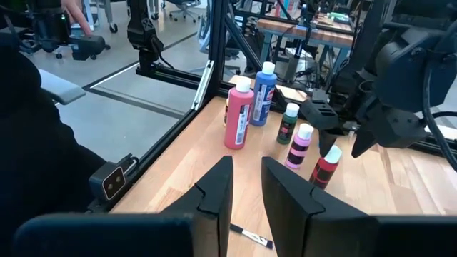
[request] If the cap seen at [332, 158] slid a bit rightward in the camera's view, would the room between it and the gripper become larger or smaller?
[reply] Larger
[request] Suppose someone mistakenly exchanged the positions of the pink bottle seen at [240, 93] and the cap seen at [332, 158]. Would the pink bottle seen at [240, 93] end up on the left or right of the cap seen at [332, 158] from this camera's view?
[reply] Right
